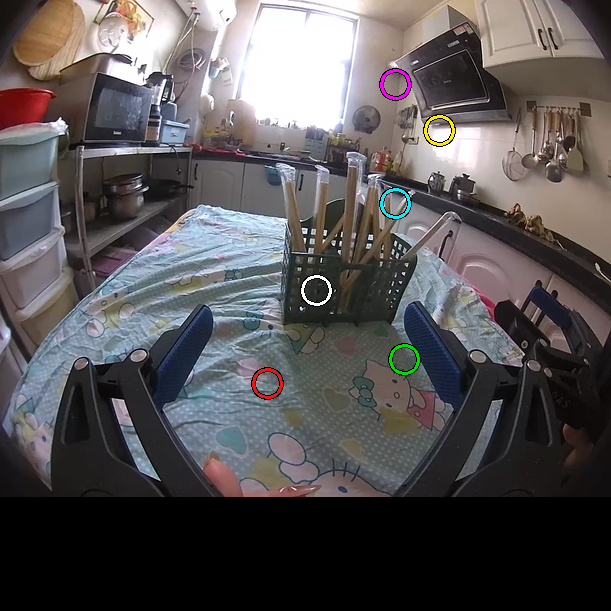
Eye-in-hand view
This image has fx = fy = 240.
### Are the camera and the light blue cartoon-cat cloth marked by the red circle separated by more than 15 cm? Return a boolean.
true

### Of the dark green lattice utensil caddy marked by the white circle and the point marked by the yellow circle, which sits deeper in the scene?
point marked by the yellow circle

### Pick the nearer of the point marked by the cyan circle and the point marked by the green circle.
point marked by the green circle

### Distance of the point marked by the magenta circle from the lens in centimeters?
198.8

